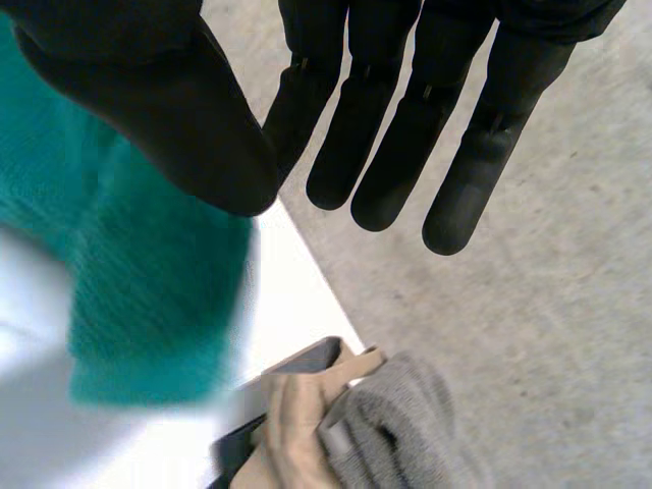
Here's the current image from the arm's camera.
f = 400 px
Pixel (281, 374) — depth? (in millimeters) 329 mm
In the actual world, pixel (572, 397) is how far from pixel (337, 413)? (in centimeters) 50.7 cm
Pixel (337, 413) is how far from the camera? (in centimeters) 30.5 cm
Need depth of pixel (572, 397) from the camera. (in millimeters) 622 mm
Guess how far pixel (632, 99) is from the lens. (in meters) 0.539 m
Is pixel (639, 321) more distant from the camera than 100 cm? no
